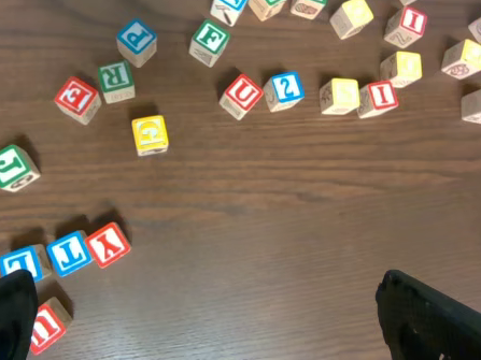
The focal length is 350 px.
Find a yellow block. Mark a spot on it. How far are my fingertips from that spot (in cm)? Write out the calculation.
Where the fingertips would meet: at (200, 290), depth ≈ 9.5 cm
Yellow block: at (340, 95), depth ≈ 36.8 cm
Ahead = object depth - fingertip depth = 36.8 - 9.5 = 27.3 cm
Right of the fingertips ≈ 14.5 cm
Down from the fingertips ≈ -11.0 cm
Straight-line distance = sqrt(ahead^2 + right^2 + down^2) = sqrt(27.3^2 + 14.5^2 + (-11.0)^2) = 32.8 cm
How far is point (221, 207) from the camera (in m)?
0.36
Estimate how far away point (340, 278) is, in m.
0.37
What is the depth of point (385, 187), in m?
0.39
